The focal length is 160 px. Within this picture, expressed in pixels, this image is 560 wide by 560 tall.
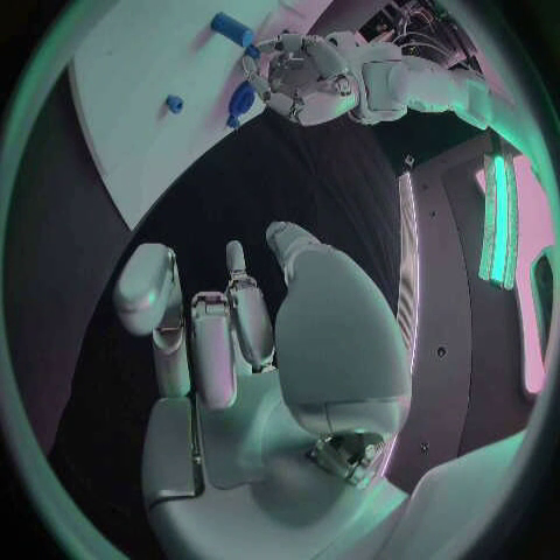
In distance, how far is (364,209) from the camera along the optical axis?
1207 mm

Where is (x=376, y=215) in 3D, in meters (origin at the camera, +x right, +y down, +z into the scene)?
(1.008, -0.521, 1.364)

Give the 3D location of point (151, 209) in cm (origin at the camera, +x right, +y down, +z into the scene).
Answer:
(-19.9, -8.8, 19.2)

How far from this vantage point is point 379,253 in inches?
53.21

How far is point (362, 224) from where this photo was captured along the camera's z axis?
115.8 cm

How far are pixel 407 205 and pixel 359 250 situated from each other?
6.412 feet

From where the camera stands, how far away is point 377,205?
4.624 ft

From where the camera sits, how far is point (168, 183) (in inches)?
7.87

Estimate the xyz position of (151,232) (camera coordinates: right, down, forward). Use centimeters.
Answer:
(-20.5, -6.1, 20.4)

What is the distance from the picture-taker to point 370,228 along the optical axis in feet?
4.109

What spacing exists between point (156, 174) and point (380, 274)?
1.667 metres

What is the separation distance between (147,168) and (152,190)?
0.042m

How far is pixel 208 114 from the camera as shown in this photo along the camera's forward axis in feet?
0.566

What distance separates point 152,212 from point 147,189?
0.155ft

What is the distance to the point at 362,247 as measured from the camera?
113.5cm

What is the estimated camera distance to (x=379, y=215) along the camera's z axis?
1.424m
